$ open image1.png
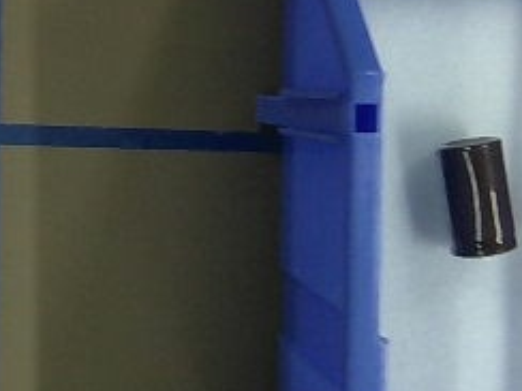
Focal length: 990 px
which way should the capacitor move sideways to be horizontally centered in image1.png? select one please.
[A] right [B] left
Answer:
[B] left
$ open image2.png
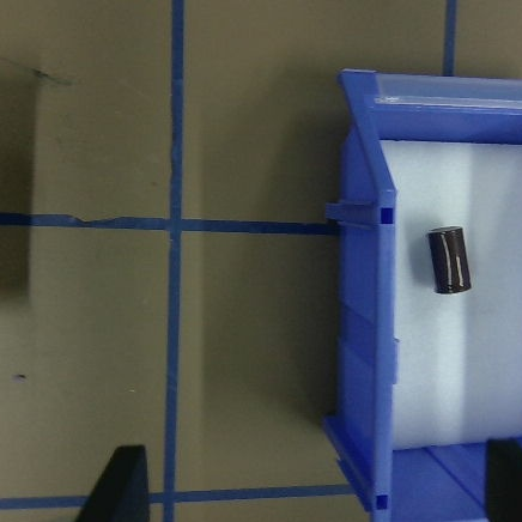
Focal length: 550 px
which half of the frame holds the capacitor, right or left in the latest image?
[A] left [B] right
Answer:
[B] right
